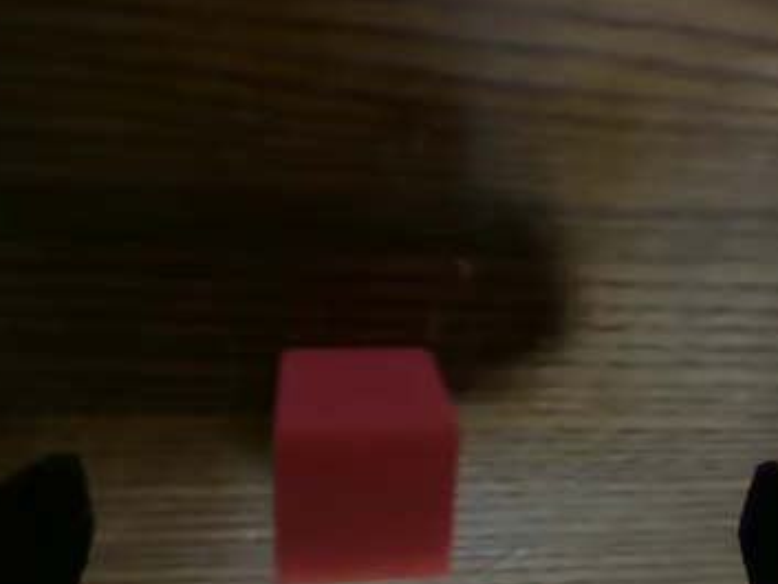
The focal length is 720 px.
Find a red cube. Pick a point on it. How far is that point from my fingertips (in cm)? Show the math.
Where the fingertips would meet: at (409, 504), depth: about 9.6 cm
Red cube: at (360, 459), depth: about 9.4 cm
Ahead = object depth - fingertip depth = 9.4 - 9.6 = -0.2 cm
Right of the fingertips: about -0.6 cm
Down from the fingertips: about -0.7 cm
Total distance = sqrt(ahead^2 + right^2 + down^2) = sqrt((-0.2)^2 + (-0.6)^2 + (-0.7)^2) = 0.9 cm
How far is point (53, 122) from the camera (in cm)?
10.9
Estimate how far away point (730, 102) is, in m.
0.122
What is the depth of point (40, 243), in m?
0.113
